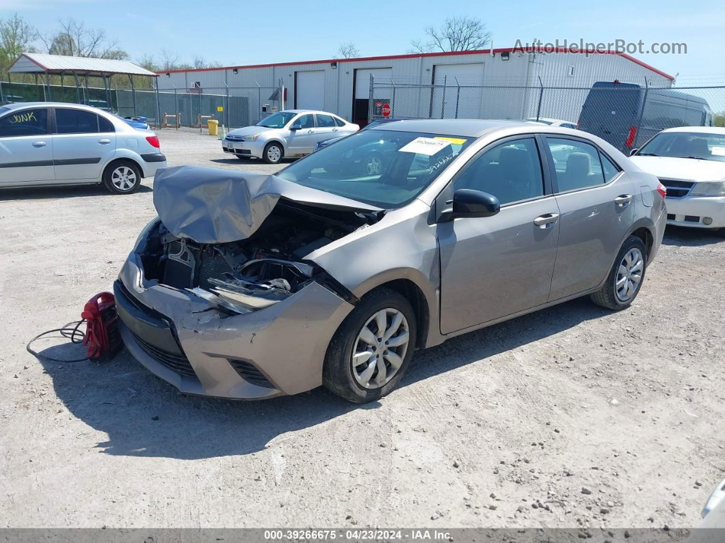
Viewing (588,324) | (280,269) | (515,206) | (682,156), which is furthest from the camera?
(682,156)

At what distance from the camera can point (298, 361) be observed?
333 centimetres

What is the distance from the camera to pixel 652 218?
555 cm

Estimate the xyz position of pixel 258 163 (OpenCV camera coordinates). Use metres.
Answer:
(-3.15, -3.26, 17.83)

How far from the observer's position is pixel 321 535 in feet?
8.62

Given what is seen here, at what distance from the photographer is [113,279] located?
5898 millimetres

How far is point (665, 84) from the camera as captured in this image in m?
35.0

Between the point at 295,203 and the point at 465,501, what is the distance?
196 centimetres

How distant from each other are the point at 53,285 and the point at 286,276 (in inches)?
130

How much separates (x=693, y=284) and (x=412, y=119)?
3.92 m

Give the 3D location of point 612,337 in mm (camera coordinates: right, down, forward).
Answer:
(2135, 561, 5047)

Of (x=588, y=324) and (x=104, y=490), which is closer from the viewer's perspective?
(x=104, y=490)

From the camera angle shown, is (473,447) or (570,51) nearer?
(473,447)

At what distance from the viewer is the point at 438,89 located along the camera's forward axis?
2845cm

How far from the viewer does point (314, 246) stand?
3.64 m

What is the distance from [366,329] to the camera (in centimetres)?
353

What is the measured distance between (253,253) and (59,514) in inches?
70.6

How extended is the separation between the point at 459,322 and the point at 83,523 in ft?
8.26

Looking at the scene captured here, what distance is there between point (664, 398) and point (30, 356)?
4.42 meters

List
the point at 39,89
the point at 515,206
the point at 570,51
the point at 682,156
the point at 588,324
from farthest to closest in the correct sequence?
1. the point at 39,89
2. the point at 570,51
3. the point at 682,156
4. the point at 588,324
5. the point at 515,206

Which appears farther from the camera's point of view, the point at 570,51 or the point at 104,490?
the point at 570,51

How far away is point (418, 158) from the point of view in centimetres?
427

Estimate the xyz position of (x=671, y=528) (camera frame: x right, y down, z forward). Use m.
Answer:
(1.46, 1.21, 2.78)
